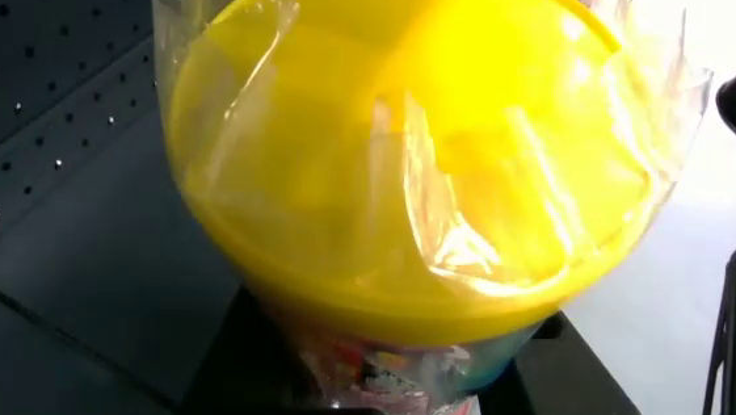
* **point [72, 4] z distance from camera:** 27 centimeters.
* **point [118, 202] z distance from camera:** 30 centimeters.
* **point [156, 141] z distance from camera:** 34 centimeters.
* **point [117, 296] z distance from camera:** 26 centimeters.
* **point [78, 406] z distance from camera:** 22 centimeters.
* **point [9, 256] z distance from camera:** 27 centimeters.
